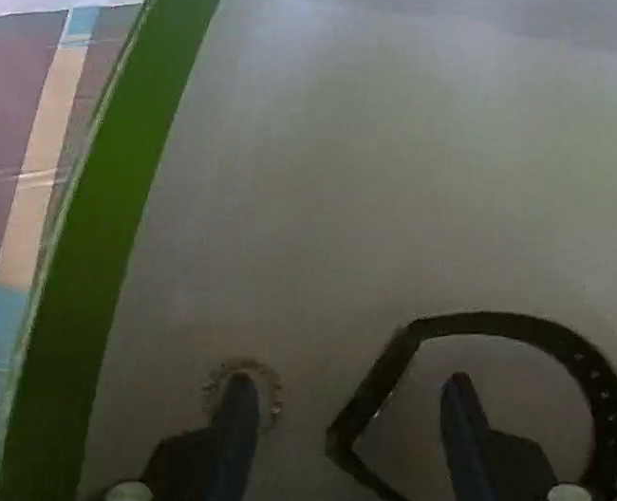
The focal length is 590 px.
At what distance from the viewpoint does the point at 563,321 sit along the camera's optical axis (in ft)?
0.518

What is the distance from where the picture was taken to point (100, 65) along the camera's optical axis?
0.667ft

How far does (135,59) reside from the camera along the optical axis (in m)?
0.115

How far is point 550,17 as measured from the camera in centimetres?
17.8

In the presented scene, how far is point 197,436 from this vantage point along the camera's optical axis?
0.317ft

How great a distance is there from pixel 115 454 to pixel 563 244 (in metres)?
0.146

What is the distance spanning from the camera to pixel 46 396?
0.099m

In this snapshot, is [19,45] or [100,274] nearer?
[100,274]

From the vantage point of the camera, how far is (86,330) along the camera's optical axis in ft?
0.372

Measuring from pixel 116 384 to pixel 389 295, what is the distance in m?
0.082

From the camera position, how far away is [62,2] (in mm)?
219

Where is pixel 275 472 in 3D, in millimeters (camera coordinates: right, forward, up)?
(-9, 147, -59)

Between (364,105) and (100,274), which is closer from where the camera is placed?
(100,274)

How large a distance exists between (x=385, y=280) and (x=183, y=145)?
78 millimetres

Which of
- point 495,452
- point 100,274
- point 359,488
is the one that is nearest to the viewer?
point 495,452

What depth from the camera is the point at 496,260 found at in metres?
0.166

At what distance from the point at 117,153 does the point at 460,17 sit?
0.432 feet

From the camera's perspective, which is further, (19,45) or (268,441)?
(19,45)

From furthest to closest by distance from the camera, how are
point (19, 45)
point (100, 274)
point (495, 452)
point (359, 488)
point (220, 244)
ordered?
point (19, 45)
point (220, 244)
point (359, 488)
point (100, 274)
point (495, 452)

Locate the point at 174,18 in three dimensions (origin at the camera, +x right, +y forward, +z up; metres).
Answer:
(-0.033, 0.131, 0.056)

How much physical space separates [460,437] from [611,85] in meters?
0.151

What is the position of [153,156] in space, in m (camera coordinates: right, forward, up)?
(-0.037, 0.135, 0.022)

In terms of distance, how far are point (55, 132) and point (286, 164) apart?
3.40 inches
